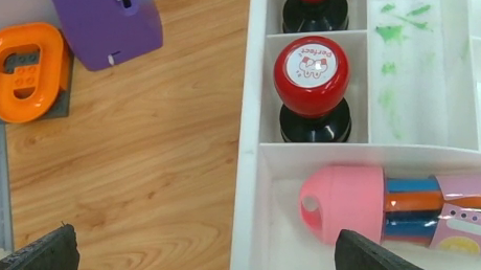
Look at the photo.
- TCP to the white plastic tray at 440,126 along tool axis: 11.1 centimetres
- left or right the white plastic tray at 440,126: right
